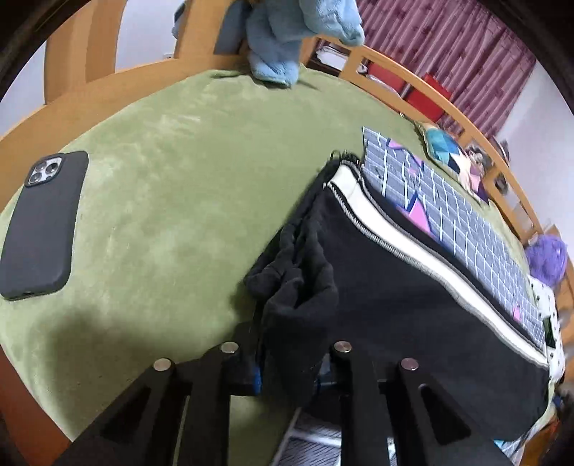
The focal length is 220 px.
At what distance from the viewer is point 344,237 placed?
0.18m

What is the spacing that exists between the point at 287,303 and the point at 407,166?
1.353ft

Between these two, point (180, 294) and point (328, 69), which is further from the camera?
point (328, 69)

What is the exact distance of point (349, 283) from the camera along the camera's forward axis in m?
0.15

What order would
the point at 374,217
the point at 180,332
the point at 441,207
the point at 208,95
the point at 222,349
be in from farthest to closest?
the point at 441,207
the point at 208,95
the point at 374,217
the point at 180,332
the point at 222,349

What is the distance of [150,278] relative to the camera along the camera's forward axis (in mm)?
110

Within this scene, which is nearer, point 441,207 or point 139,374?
point 139,374

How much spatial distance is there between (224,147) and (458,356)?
1.059 feet

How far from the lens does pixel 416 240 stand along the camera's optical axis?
22.1 centimetres

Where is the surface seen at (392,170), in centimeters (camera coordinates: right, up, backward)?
(18.2, 13.1, -32.2)

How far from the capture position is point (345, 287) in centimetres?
15.1

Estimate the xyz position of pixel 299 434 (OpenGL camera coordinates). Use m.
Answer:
(0.009, -0.101, -0.089)

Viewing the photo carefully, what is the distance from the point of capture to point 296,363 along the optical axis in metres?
0.08

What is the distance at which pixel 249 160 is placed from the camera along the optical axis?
0.21 m

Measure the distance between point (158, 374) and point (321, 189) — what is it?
173 millimetres

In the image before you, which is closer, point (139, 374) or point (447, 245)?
point (139, 374)

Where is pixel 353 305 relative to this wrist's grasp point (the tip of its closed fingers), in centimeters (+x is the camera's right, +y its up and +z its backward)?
(4.8, -0.5, -1.4)

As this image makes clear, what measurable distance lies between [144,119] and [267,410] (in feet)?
1.00

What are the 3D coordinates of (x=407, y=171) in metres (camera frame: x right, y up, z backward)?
(0.234, 0.148, -0.355)

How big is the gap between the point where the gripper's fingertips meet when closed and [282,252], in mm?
34

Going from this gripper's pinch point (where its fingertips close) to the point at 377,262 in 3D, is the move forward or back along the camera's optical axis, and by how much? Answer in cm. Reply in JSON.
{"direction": "forward", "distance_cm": 4.9}

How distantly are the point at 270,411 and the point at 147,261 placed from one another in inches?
4.33

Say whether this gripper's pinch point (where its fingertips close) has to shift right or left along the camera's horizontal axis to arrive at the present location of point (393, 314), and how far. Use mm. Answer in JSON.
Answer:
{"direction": "right", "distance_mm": 85}

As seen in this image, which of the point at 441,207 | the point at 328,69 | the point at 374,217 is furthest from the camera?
the point at 328,69

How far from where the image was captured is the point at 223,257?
0.458 ft

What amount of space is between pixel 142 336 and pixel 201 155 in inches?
6.61

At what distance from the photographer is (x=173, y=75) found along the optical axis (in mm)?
262
